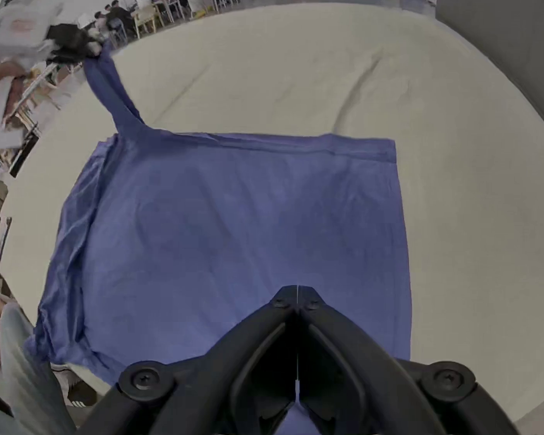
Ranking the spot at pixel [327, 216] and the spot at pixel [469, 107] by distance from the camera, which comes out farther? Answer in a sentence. Of the spot at pixel [327, 216] and the spot at pixel [469, 107], the one farther from the camera is the spot at pixel [469, 107].
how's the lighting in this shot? fairly dim and soft
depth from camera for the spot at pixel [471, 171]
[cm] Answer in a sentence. The spot at pixel [471, 171] is at a depth of 21.8 cm.
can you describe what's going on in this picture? a blue-purple piece of fabric is spread over a pale, cream-coloured surface, with its upper left corner being pulled up by something dark at the edge of the view. a black gripper reaches in from the bottom. tables, chairs and other clutter can be seen in the background at the upper left.
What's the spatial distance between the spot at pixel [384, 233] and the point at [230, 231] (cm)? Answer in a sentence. The real-world distance between the spot at pixel [384, 233] and the point at [230, 231] is approximately 16.9 cm.
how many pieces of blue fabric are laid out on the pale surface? there's just one.
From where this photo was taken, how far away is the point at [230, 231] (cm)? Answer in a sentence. The photo places the point at [230, 231] at a depth of 24.7 cm.
